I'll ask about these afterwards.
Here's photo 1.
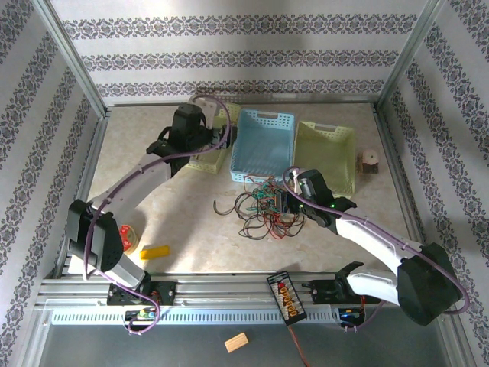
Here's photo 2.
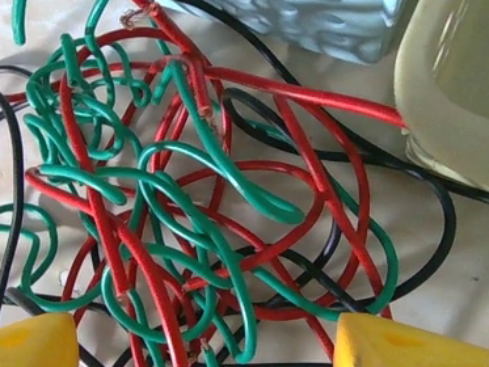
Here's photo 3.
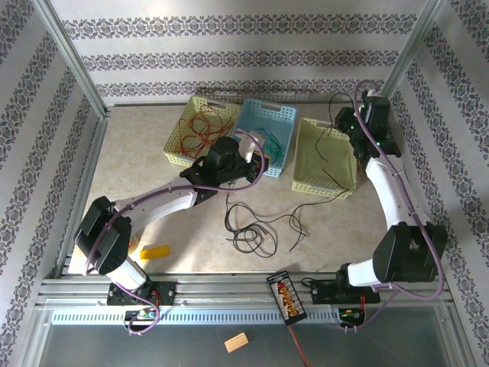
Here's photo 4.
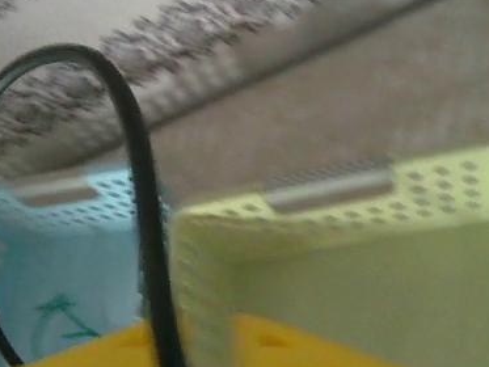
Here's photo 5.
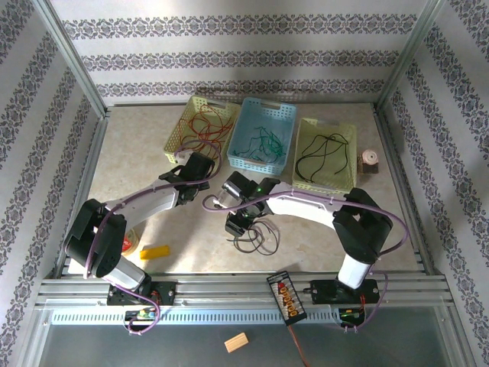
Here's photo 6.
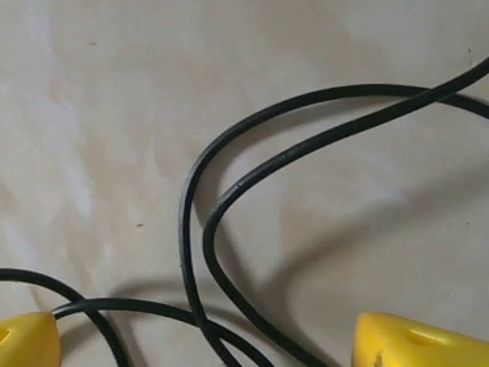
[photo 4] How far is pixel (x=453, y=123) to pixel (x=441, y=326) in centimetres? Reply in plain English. I'd say 15.2 centimetres.
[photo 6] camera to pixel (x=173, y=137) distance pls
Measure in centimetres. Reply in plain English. Pixel (x=173, y=137) sits about 14.0 centimetres away.
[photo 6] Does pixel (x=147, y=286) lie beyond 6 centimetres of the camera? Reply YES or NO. YES
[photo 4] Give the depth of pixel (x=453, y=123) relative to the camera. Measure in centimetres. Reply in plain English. 39.7 centimetres, roughly.
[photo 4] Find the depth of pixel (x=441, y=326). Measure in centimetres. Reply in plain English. 33.3 centimetres from the camera.
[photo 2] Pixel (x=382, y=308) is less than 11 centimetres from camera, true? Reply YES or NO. NO
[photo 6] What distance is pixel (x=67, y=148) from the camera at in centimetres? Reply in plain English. 14.1 centimetres.
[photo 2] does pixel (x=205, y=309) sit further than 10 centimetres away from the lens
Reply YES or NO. YES
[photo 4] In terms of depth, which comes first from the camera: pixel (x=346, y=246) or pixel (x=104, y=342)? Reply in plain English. Pixel (x=104, y=342), I think.
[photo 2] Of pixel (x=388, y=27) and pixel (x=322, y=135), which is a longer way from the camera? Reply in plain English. I'd go with pixel (x=322, y=135).
